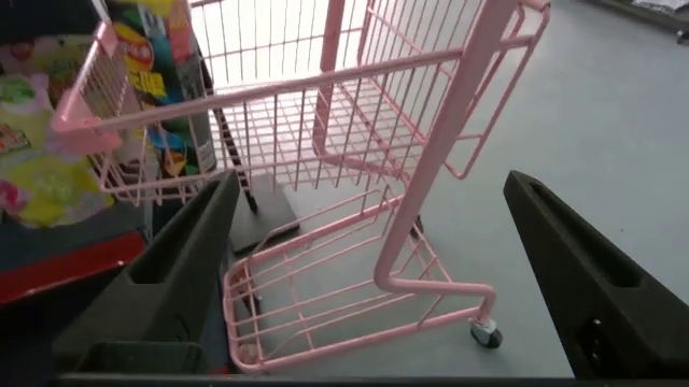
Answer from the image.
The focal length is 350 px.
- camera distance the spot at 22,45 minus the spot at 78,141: 22.3 centimetres
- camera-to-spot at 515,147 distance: 140.2 centimetres
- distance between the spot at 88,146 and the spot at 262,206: 89.4 centimetres
